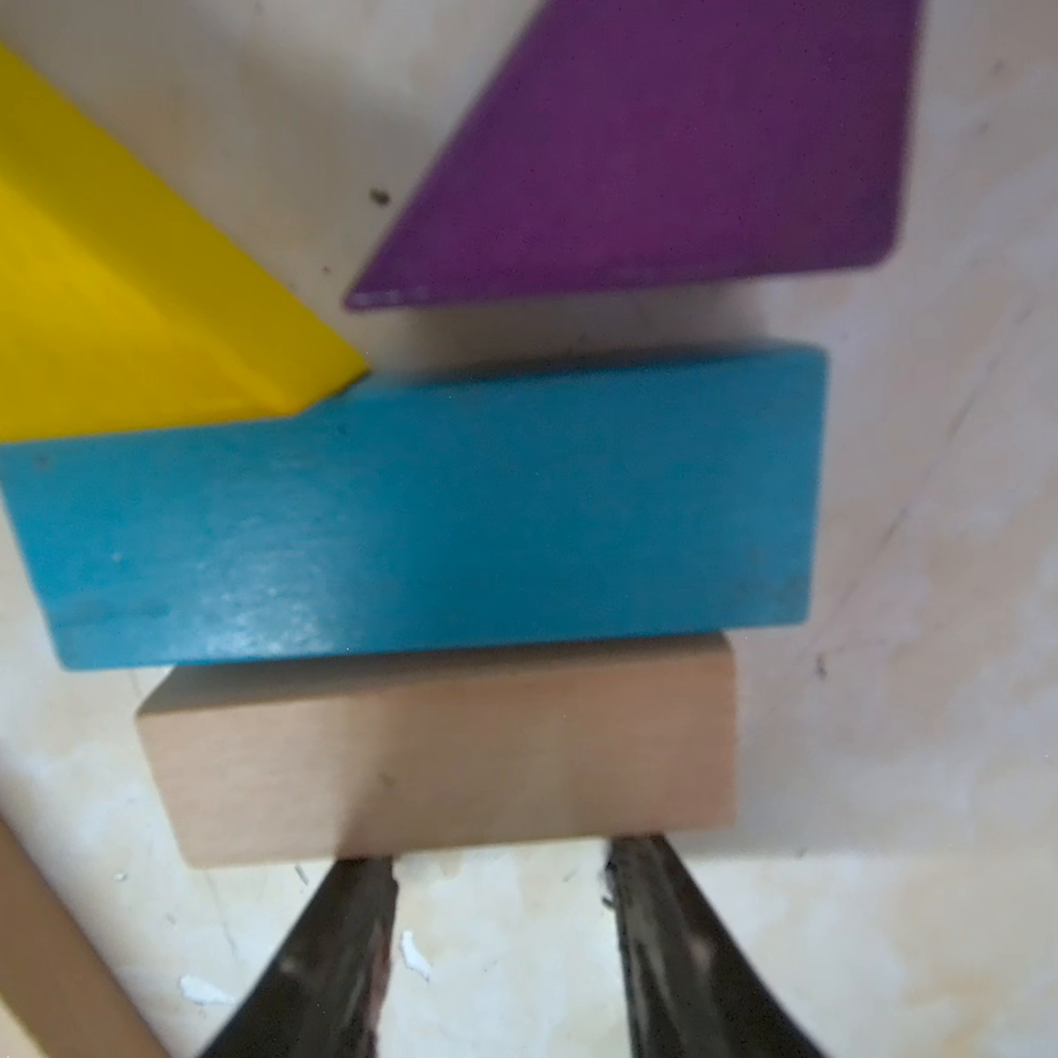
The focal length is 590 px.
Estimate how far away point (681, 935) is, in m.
0.071
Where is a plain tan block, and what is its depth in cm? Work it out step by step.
Pixel: (391, 755)
Edge pixels: (152, 769), (735, 733)
Apparent span = √((735 - 152)² + (769 - 733)²) = 584 px
Physical span ≈ 7.7 cm
Distance = focal length · physical span / apparent span = 590 · 7.7 / 584 = 7.8 cm
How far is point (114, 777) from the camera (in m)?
0.097
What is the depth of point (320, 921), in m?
0.075
